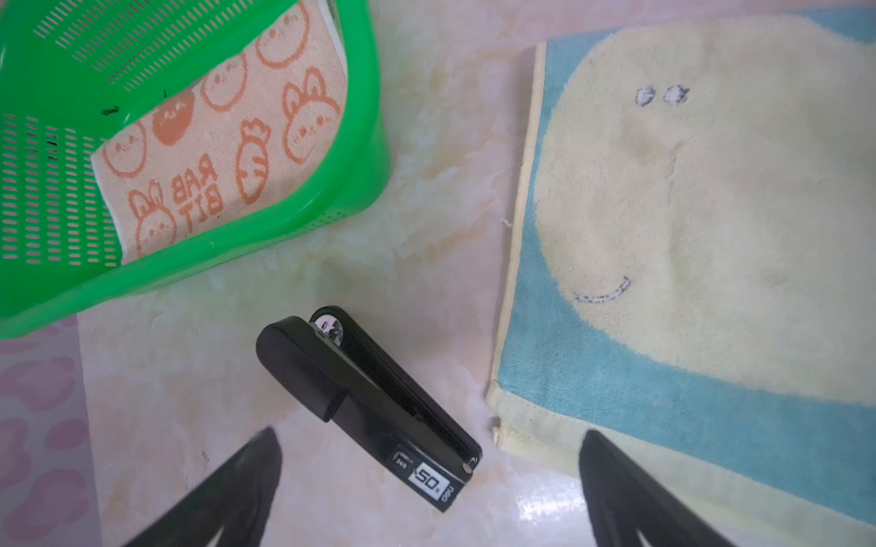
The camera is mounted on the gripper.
If the robot turned its wrist camera as little as possible so that the beige rabbit towel at (213, 142) ended up dead centre, would it turn right or left?
Answer: left
Measuring sideways from the beige rabbit towel at (213, 142), which edge of the frame, left or right, could a ruler reach in the shortest distance?
Answer: left
